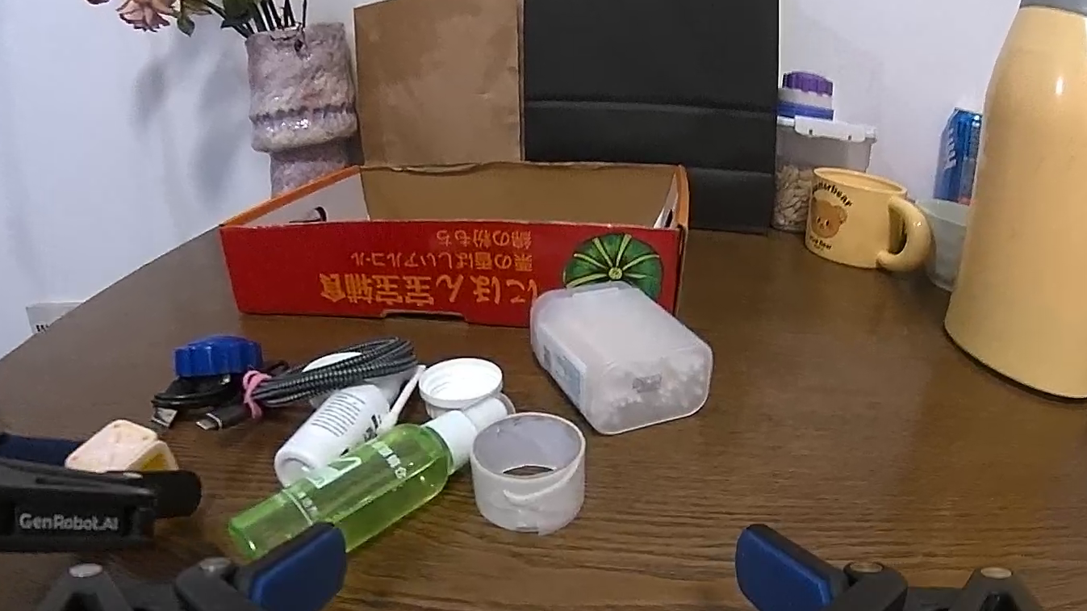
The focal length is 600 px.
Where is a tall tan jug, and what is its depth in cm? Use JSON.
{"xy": [1027, 272], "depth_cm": 28.2}
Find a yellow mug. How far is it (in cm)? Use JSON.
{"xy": [862, 220], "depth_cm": 47.5}
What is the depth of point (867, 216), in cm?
47.2
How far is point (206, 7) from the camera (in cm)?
51.8
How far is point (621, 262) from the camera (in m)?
0.344
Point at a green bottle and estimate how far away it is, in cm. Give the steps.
Position in the image: (395, 472)
Edge pixels: (355, 446), (398, 520)
Apparent span = √((398 - 355)² + (520 - 446)²) = 86 px
Physical span ≈ 3.2 cm
Distance = focal length × physical span / apparent span = 600 × 3.2 / 86 = 22.3 cm
